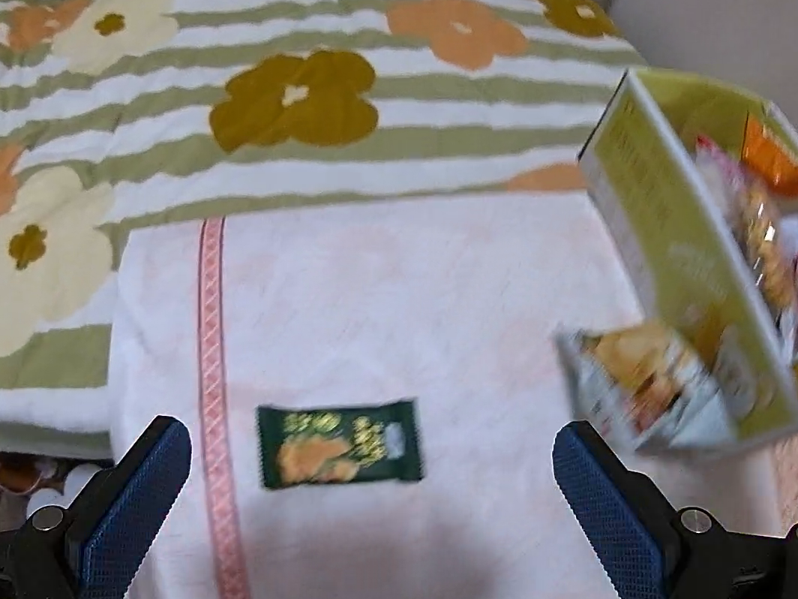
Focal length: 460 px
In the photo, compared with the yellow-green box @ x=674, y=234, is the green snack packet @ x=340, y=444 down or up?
Down

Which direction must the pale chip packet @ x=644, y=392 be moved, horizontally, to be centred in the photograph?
Left

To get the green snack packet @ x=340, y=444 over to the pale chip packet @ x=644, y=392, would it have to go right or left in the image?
Right

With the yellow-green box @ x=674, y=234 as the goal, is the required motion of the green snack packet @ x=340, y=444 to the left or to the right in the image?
Right

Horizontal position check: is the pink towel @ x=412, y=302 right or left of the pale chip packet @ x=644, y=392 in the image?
Left

